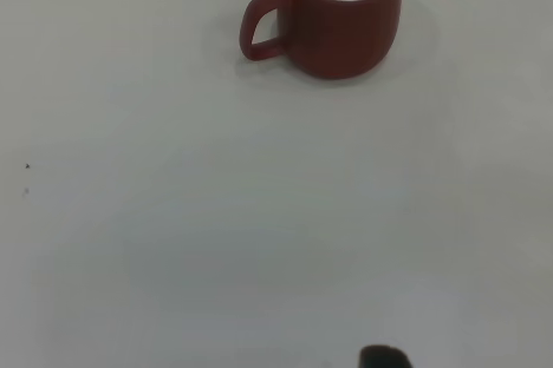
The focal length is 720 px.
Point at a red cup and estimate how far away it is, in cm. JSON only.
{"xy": [334, 38], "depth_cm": 53.4}
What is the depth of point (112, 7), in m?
0.626
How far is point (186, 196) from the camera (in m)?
0.540
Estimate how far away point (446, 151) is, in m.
0.549
